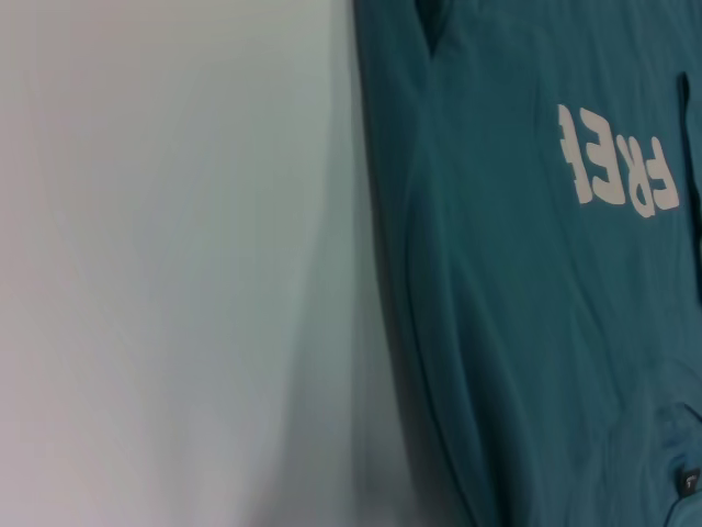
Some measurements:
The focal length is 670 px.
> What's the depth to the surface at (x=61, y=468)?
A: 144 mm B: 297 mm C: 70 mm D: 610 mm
A: 144 mm
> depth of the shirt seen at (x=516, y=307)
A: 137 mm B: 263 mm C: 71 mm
B: 263 mm
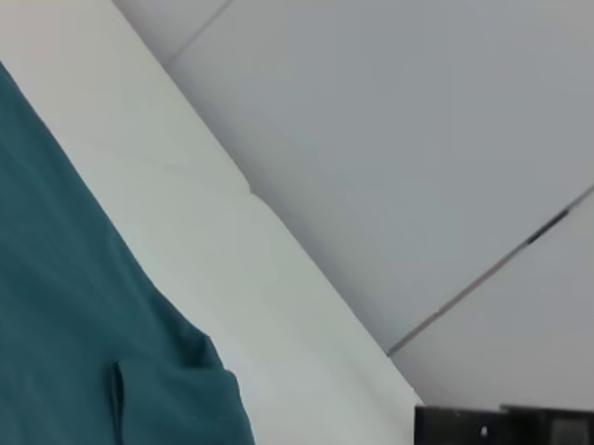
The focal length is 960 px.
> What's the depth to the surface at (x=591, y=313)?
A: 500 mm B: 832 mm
B: 832 mm
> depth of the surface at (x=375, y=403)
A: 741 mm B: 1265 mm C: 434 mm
A: 741 mm
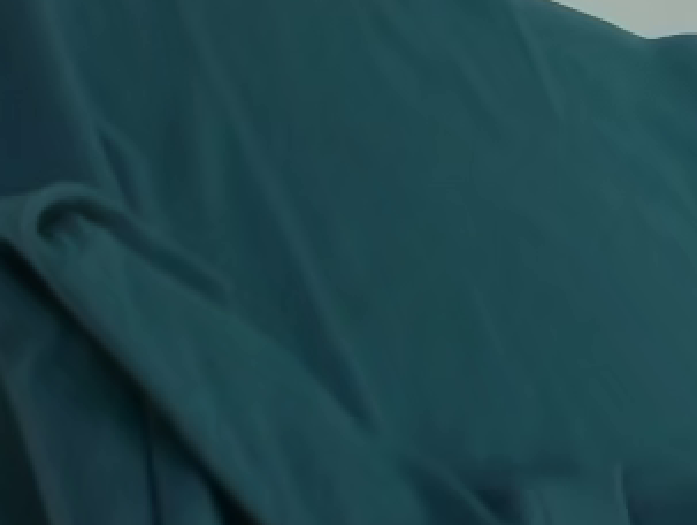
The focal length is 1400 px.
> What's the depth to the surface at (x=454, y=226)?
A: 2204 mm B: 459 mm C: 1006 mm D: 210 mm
B: 459 mm
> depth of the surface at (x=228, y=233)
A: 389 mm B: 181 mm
A: 389 mm
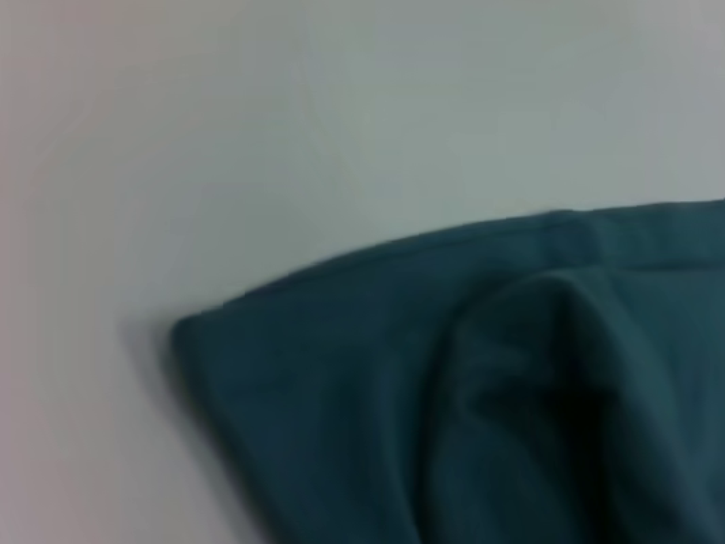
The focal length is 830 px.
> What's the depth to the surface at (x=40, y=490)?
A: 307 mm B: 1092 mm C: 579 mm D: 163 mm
D: 163 mm
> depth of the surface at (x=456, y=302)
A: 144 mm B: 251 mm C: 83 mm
B: 251 mm
